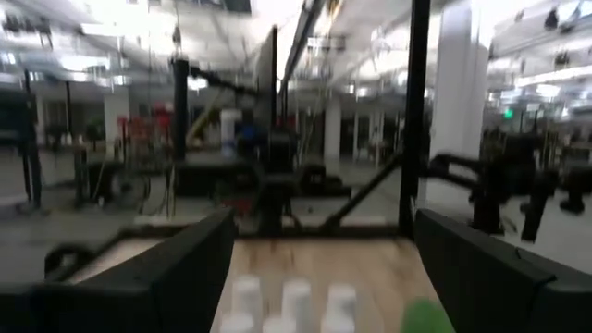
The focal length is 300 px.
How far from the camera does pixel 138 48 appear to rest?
422.9 cm

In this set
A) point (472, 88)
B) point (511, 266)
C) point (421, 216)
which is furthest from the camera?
point (472, 88)

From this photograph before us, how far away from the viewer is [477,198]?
37.19 inches

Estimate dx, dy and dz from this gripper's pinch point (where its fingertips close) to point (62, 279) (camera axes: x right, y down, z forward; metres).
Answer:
(-0.464, 0.193, 0.459)

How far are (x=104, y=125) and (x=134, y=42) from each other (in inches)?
48.93

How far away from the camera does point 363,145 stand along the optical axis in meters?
4.658

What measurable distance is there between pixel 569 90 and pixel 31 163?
6633 millimetres

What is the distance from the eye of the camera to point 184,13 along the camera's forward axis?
419.1 centimetres

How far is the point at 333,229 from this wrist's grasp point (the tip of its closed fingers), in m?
0.900

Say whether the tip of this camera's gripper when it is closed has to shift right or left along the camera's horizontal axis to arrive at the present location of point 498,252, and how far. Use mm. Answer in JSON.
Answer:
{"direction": "right", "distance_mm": 37}

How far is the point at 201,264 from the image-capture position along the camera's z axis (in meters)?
0.077

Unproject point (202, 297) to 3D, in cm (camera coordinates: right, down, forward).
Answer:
(-2.5, 3.4, 7.8)

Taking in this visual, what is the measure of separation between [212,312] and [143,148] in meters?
4.348

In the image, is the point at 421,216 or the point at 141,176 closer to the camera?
the point at 421,216

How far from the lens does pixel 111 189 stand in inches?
146.99

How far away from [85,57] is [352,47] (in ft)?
12.467

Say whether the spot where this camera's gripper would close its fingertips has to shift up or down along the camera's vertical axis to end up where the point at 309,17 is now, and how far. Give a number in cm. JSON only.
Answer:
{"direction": "up", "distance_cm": 199.3}

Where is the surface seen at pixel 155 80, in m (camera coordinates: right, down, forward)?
(-2.086, -1.309, 4.349)

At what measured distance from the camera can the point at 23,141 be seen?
3484 mm

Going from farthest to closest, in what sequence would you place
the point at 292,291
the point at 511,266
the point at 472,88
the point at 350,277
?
the point at 472,88
the point at 350,277
the point at 292,291
the point at 511,266

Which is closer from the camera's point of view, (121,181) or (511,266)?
(511,266)

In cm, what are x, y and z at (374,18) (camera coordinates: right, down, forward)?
(109.0, -217.4, 429.5)

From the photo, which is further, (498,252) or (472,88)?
(472,88)

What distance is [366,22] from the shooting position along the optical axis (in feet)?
14.199

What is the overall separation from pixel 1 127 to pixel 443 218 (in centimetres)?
479.9

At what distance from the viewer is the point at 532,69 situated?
3841 mm

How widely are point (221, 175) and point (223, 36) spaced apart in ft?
12.382
